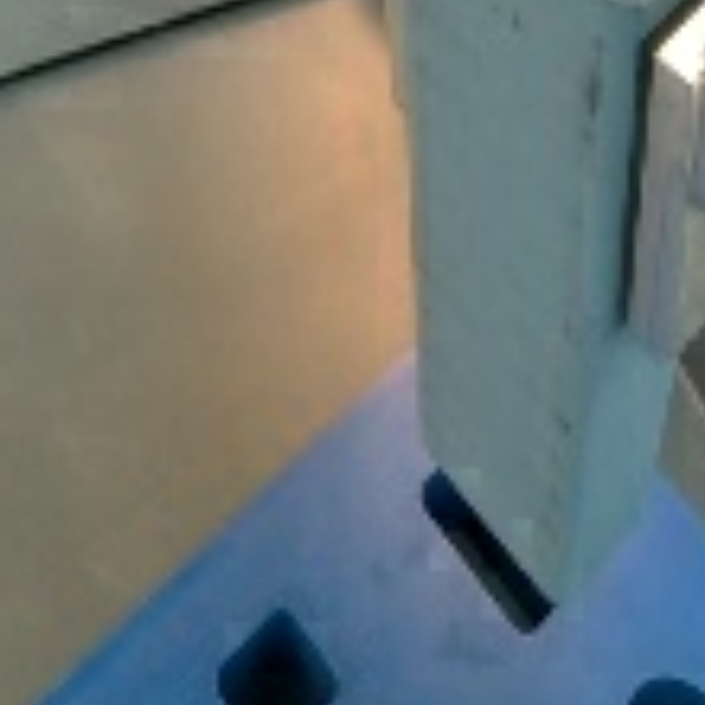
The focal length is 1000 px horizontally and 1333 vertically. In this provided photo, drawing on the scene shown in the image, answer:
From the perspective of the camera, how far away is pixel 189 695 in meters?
0.25

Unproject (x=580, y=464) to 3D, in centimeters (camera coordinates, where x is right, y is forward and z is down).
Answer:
(3.5, 15.1, 1.3)

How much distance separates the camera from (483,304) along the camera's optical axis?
0.493ft

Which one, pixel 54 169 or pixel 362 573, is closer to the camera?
pixel 362 573

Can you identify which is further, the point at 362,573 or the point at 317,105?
the point at 317,105

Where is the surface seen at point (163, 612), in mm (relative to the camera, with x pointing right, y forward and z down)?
(-45, 256, 48)

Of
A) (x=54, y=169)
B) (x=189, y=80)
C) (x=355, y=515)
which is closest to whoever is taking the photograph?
(x=355, y=515)

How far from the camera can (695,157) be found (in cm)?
10.8

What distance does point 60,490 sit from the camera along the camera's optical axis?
32.4cm

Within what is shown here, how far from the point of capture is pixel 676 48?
10.4cm

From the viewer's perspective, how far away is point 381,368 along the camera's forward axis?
0.35 meters

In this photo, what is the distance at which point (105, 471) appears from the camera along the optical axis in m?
0.33

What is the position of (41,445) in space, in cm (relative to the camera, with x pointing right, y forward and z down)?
(-9.5, 32.9, 2.2)

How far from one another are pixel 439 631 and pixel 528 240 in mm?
139

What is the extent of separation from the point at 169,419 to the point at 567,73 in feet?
0.79

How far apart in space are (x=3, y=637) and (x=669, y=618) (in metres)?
0.19

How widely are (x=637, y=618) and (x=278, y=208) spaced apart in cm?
18.0

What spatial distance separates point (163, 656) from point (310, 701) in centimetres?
4.4

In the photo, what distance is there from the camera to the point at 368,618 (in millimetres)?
258

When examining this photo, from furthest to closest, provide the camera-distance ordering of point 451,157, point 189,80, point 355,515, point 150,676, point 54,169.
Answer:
point 189,80 → point 54,169 → point 355,515 → point 150,676 → point 451,157

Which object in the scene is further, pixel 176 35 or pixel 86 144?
pixel 176 35

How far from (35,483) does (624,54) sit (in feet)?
0.84

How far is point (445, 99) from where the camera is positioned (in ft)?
0.44
